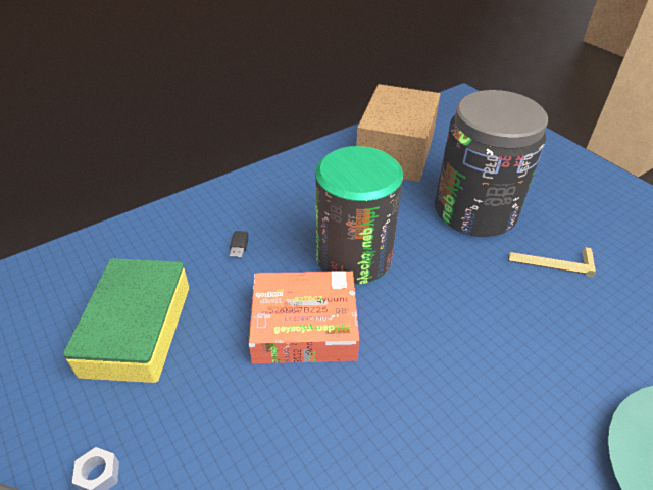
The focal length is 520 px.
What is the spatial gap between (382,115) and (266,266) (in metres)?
0.225

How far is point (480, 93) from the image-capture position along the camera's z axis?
50.7 cm

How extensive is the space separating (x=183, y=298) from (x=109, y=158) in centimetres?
136.0

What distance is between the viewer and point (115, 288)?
44.5 centimetres

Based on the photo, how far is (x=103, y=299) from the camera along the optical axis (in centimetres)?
43.6

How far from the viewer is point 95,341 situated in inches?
16.01

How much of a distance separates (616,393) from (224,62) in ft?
6.711

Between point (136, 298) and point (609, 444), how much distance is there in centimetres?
37.7

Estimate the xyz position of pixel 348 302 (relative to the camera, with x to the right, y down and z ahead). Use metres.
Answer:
(0.018, 0.048, 0.441)

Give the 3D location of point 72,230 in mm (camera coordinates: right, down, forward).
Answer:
(-691, -40, 1432)

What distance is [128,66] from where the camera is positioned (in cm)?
212.2

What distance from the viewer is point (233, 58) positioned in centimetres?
218.0

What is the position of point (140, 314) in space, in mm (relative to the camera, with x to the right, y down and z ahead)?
(-151, 57, 425)

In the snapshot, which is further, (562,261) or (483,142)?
(562,261)

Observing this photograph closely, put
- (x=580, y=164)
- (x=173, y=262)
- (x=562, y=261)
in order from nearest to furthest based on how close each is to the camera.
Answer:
(x=173, y=262), (x=562, y=261), (x=580, y=164)

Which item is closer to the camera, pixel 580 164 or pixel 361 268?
pixel 361 268

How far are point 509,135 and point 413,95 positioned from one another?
0.202 metres

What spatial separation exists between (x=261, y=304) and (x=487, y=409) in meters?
0.197

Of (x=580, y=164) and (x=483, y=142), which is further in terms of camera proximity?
(x=580, y=164)

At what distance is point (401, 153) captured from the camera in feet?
1.929

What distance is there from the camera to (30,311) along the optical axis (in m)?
0.470

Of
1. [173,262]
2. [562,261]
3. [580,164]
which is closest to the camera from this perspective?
[173,262]

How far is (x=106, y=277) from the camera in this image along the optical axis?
1.490 ft
